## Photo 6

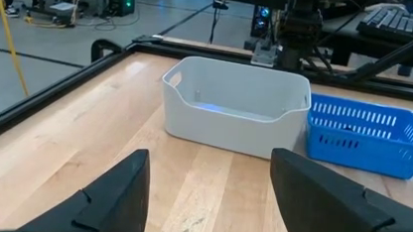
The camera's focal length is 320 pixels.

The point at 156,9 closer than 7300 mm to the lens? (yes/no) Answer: Yes.
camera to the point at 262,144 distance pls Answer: Looks like 420 mm.
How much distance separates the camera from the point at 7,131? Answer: Approximately 411 mm.
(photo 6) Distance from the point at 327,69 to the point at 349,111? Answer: Just about 264 mm.
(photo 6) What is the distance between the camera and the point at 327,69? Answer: Roughly 744 mm.
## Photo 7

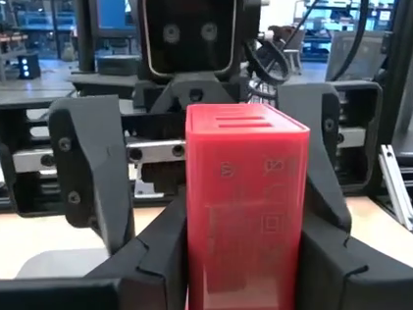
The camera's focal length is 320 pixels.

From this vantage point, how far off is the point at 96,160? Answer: Depth: 110 mm.
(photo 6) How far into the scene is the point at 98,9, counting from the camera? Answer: About 4305 mm from the camera.
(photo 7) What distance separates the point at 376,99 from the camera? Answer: The depth is 156 mm.
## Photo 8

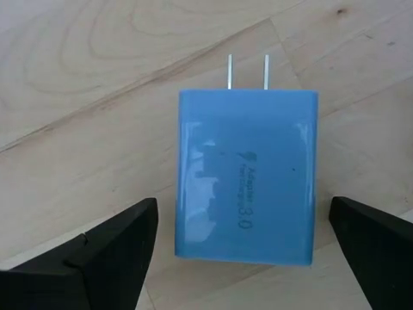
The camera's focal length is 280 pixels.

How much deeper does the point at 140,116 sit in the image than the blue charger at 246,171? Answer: Looks like 34 mm.
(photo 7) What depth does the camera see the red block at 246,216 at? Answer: 70 mm, roughly.
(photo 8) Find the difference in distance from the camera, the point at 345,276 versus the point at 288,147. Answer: The point at 345,276 is 22 mm farther back.
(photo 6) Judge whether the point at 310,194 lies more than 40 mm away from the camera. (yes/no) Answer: Yes.
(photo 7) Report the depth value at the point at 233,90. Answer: 162 mm or so.
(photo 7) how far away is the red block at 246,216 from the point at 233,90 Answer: Best guess: 103 mm.
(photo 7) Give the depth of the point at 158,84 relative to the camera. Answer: Close to 167 mm.
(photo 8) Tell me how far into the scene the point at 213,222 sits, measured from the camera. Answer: That's 87 mm.
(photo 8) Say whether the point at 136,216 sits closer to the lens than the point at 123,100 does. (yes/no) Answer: Yes.
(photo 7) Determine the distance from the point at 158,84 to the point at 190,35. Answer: My estimate is 30 mm.
